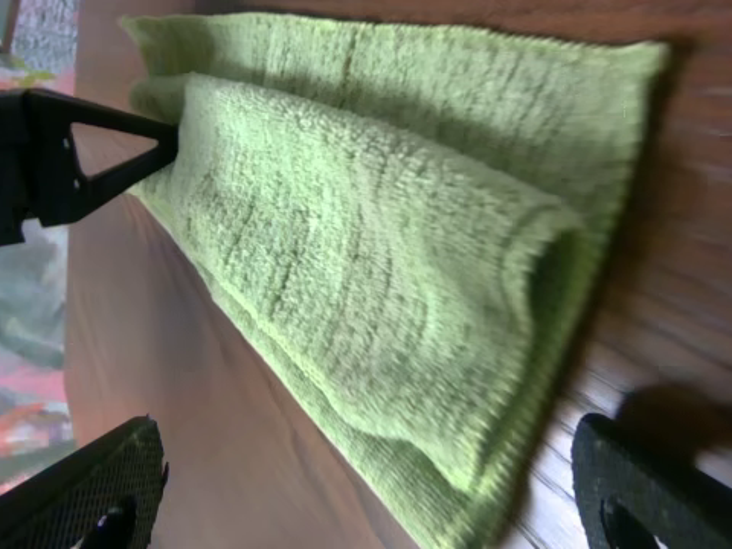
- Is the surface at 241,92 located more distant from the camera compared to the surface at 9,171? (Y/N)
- N.
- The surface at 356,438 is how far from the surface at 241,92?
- Around 134 millimeters.
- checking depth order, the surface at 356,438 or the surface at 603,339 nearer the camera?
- The surface at 603,339.
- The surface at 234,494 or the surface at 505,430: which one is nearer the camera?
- The surface at 505,430.
